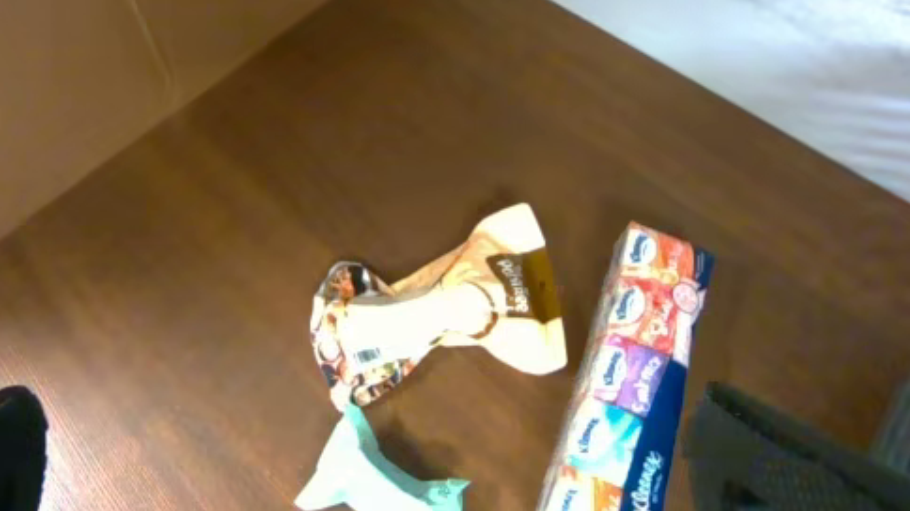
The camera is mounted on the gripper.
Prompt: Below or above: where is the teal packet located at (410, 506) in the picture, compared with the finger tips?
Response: below

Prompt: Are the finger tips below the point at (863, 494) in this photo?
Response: no

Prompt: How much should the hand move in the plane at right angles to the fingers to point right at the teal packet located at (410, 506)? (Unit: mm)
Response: right 16 mm, then down 310 mm

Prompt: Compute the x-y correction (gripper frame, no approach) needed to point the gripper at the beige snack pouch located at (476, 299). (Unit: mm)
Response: right 74 mm, then down 228 mm

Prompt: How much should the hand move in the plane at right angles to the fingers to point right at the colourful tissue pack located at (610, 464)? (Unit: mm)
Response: right 158 mm, then down 285 mm

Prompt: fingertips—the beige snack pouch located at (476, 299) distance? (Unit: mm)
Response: about 432 mm

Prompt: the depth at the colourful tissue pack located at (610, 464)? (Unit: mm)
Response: about 433 mm

